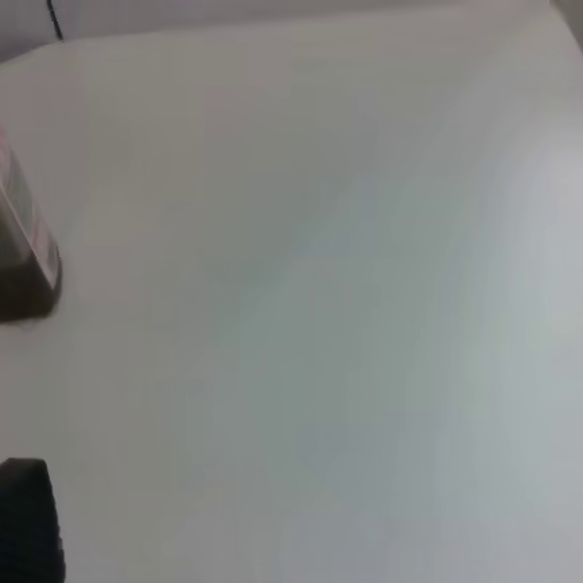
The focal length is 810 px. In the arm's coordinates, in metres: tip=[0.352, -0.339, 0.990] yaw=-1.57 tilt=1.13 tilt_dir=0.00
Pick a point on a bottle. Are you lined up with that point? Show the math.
Bottle: at (4, 229)
Where the gripper would land if lowered vertically: below the picture
Offset right in the picture ≈ -0.190 m
Offset up in the picture ≈ 0.258 m
Picture right, in the arm's axes = (cos(yaw), sin(yaw)) = (cos(-1.57), sin(-1.57)) = (0.001, -1.000)
Picture up, in the arm's axes = (-sin(yaw), cos(yaw)) = (1.000, 0.001)
Move = offset right × picture right + offset up × picture up = -0.190 × (0.001, -1.000) + 0.258 × (1.000, 0.001) = (0.258, 0.190) m
Goal = tip + move = (0.352, -0.339) + (0.258, 0.190) = (0.610, -0.149) m
Length of the move = √(0.258² + 0.190²) = 0.320 m
Lined up (within 0.02 m)? 0.320 ≥ 0.02, so no
